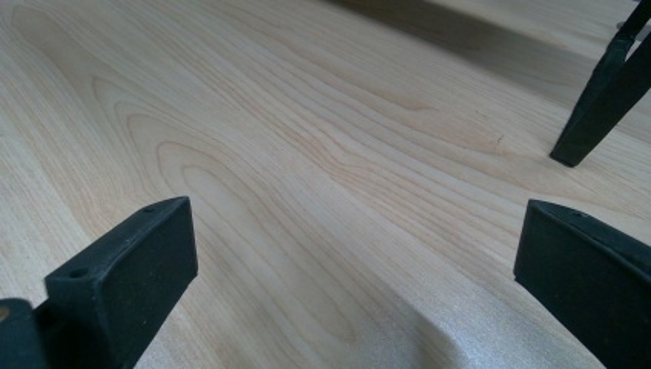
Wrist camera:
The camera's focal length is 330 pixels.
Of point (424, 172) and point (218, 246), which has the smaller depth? Point (218, 246).
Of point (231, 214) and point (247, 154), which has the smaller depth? Point (231, 214).
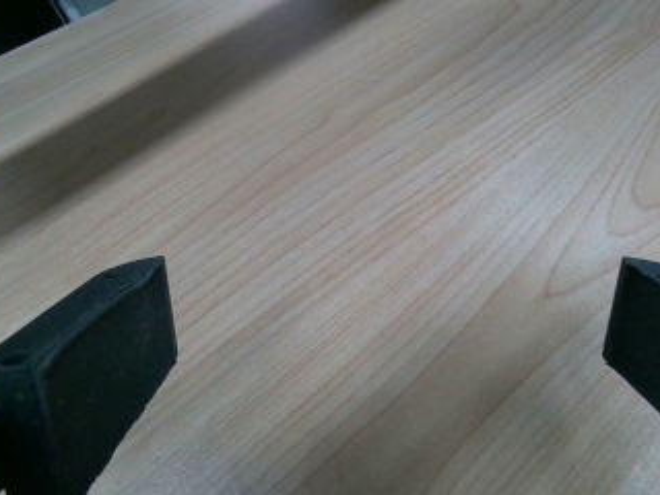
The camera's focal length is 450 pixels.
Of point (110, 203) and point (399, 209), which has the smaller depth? Point (399, 209).
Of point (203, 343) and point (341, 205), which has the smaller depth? Point (203, 343).
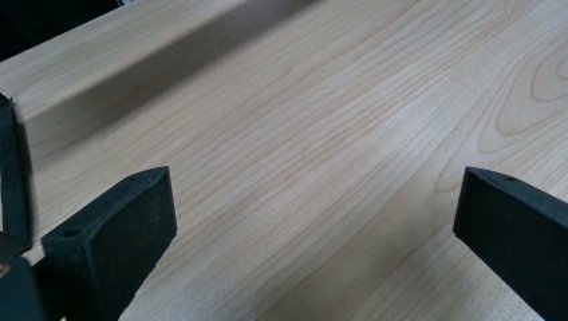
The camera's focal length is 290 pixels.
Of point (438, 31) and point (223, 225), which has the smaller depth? Point (223, 225).
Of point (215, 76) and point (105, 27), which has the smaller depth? Point (215, 76).
